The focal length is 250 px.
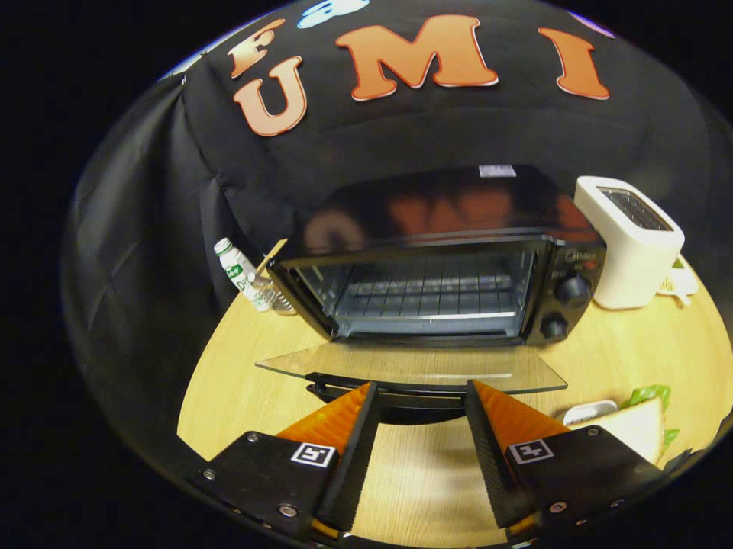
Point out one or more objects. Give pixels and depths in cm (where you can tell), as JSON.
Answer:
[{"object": "white toaster", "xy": [629, 240]}, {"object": "toaster oven", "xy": [442, 282]}, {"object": "small bottle", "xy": [240, 272], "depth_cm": 42.0}, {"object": "white plate", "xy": [588, 412], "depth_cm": 13.9}, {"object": "lowered glass door", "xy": [411, 365]}, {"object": "sandwich", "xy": [637, 426]}]

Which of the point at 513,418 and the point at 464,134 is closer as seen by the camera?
the point at 513,418

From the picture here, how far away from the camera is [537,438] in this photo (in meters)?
0.057

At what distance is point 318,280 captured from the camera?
0.300 m

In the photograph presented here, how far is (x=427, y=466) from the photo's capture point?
0.190 meters

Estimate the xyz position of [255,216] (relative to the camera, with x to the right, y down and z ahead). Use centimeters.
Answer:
(-46.5, -27.1, 93.2)

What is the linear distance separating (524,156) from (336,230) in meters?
0.493

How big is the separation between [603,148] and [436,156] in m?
0.424

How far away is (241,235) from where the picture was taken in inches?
38.41

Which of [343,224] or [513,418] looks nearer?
[513,418]

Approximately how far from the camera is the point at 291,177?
737mm

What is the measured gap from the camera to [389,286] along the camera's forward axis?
347 millimetres

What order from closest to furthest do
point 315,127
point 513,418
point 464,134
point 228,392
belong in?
point 513,418, point 228,392, point 464,134, point 315,127

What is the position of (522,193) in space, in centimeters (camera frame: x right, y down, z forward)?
(14.8, -9.5, 19.9)

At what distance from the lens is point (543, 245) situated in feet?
0.480

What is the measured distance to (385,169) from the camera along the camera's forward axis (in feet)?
1.984

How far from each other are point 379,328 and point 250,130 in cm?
81.1

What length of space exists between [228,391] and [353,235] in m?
0.411
